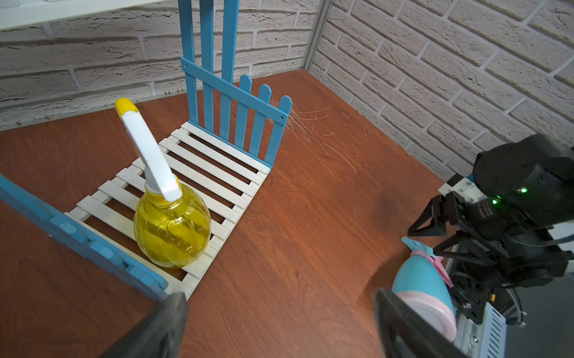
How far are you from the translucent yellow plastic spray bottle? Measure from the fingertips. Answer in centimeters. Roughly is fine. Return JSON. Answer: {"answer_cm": 17}
